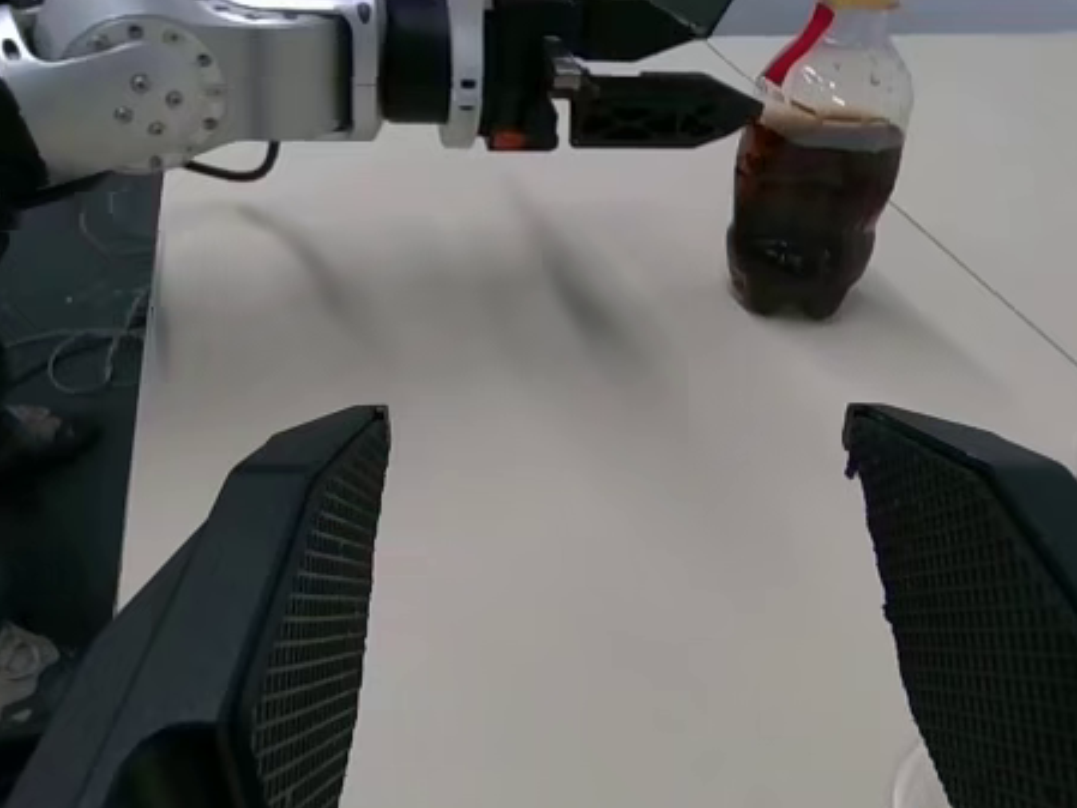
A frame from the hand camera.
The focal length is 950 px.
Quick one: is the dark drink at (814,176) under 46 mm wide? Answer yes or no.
No
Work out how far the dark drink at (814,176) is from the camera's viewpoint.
368 mm
